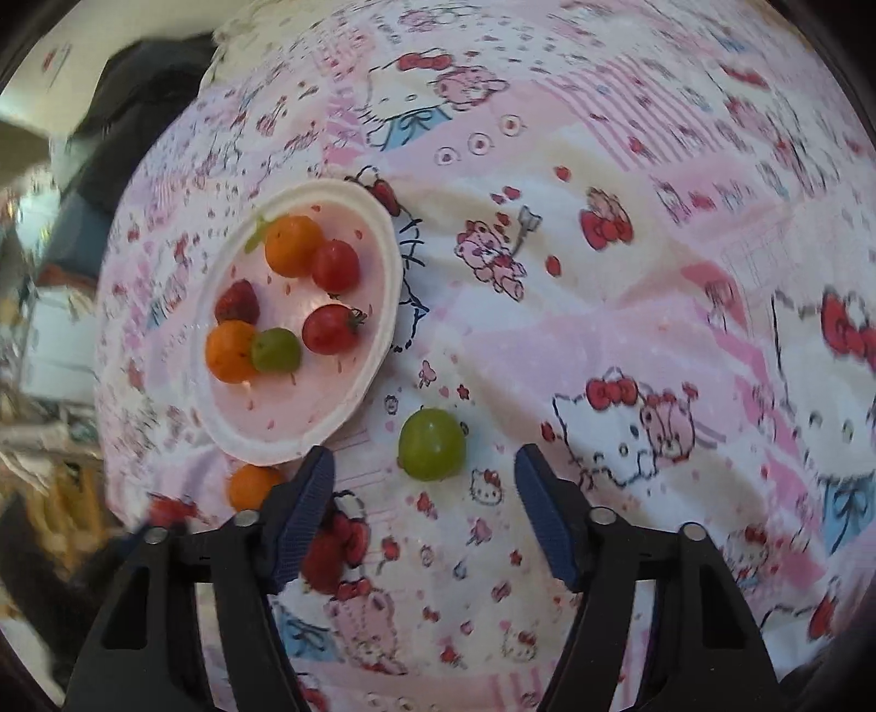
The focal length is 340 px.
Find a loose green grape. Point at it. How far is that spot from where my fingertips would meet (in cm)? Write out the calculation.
Where the fingertips would meet: pixel (427, 457), depth: about 12.9 cm
Loose green grape: pixel (432, 445), depth: about 14.2 cm
Ahead = object depth - fingertip depth = 14.2 - 12.9 = 1.3 cm
Right of the fingertips: about 0.2 cm
Down from the fingertips: about -0.2 cm
Straight-line distance = sqrt(ahead^2 + right^2 + down^2) = sqrt(1.3^2 + 0.2^2 + (-0.2)^2) = 1.3 cm
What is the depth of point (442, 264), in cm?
17.7
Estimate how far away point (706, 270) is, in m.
0.108
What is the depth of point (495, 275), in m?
0.162
